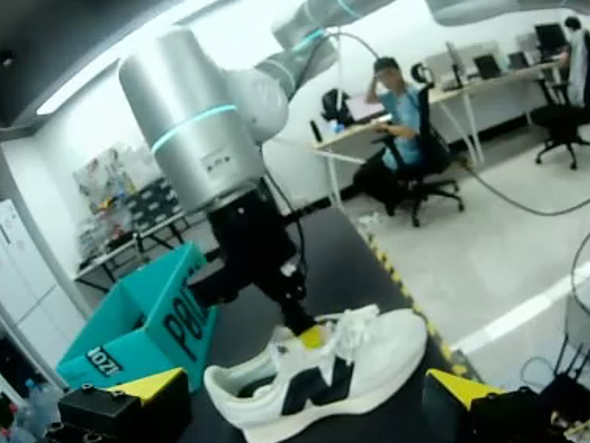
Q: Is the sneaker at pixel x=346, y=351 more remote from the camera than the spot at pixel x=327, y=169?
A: No
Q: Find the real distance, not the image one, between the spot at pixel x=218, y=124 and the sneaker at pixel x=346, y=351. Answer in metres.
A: ~0.28m
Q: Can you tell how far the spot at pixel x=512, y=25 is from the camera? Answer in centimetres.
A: I'd estimate 289cm.
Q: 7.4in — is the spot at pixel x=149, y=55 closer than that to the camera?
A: No
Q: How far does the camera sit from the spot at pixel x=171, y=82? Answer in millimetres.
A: I'd say 271mm.
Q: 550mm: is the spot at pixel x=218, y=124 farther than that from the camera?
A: No
